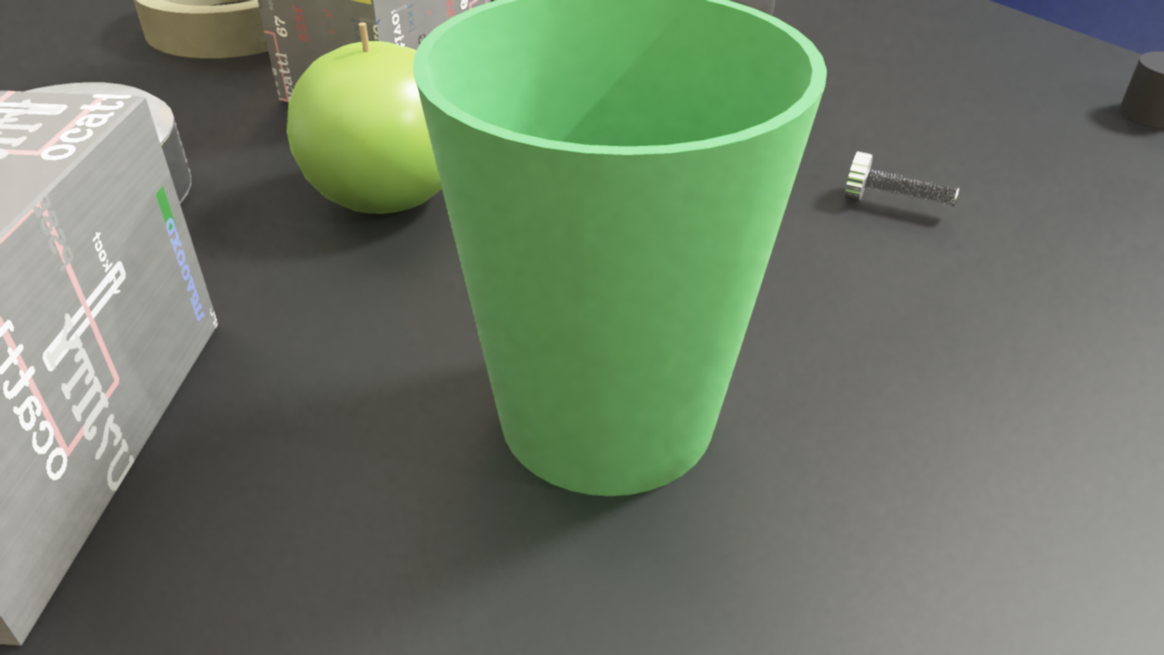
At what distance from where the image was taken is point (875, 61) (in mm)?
483

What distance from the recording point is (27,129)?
9.41 inches

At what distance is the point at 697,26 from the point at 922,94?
259 millimetres

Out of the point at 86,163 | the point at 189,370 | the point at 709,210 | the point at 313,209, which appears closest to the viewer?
the point at 709,210

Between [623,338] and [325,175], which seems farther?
[325,175]

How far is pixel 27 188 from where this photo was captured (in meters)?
0.216

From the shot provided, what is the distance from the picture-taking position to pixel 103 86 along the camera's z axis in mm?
372

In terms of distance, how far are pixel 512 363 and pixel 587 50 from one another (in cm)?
8.8

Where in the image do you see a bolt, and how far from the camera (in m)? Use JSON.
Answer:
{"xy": [891, 184], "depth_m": 0.363}

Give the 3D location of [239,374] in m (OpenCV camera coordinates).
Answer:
(-0.109, 0.015, 0.289)

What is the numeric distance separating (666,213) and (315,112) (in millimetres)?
190

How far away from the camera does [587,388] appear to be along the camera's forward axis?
8.62 inches

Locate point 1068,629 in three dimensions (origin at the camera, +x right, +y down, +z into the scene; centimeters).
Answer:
(11.8, 7.3, 22.0)

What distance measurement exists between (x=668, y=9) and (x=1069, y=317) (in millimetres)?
183

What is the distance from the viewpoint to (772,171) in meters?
0.188

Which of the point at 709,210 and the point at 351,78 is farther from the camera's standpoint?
the point at 351,78

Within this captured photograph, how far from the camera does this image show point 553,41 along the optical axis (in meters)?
0.242

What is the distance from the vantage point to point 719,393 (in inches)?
9.57
